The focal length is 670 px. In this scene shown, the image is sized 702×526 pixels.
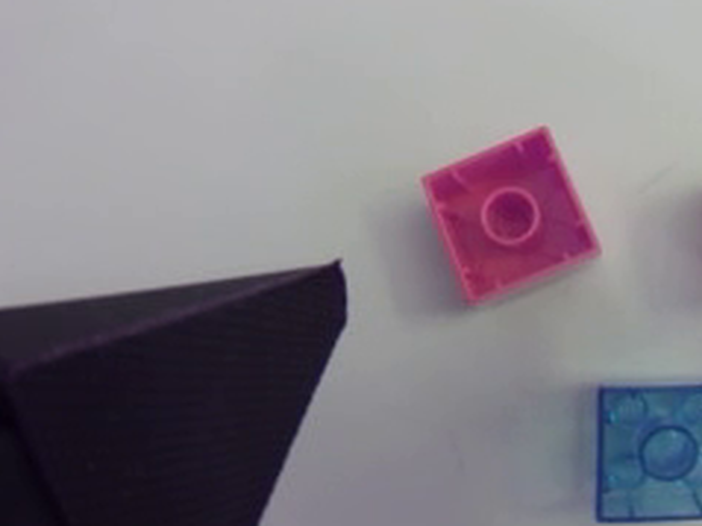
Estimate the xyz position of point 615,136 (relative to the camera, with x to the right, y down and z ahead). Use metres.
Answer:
(0.067, -0.031, 0.158)

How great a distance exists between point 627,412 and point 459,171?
0.214 feet

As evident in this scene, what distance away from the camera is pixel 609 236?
0.156 metres

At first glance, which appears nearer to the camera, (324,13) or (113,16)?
(324,13)

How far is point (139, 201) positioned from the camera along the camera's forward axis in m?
0.208

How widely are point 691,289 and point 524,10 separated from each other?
0.088 metres

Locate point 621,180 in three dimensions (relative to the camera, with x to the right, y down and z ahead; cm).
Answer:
(6.7, -2.0, 15.6)

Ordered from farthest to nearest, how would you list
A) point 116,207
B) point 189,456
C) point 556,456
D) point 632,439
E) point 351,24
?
1. point 116,207
2. point 351,24
3. point 556,456
4. point 632,439
5. point 189,456

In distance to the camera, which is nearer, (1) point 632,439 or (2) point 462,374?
(1) point 632,439

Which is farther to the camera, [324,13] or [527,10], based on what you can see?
[324,13]

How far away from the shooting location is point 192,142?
0.664ft

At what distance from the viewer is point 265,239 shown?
19.0 centimetres

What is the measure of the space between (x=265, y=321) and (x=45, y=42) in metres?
0.201

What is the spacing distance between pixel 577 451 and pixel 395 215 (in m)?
0.076

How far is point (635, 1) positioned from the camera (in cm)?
15.8

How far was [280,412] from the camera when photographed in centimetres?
9.8

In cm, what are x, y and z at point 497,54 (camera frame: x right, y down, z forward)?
(3.9, -5.6, 17.0)

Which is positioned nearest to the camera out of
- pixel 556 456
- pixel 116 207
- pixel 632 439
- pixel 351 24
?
pixel 632 439

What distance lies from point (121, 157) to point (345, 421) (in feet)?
0.361

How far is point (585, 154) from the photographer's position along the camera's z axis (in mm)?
160

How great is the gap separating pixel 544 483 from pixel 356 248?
3.06 inches

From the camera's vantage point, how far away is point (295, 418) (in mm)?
103

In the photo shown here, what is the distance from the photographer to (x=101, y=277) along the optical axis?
0.211 m
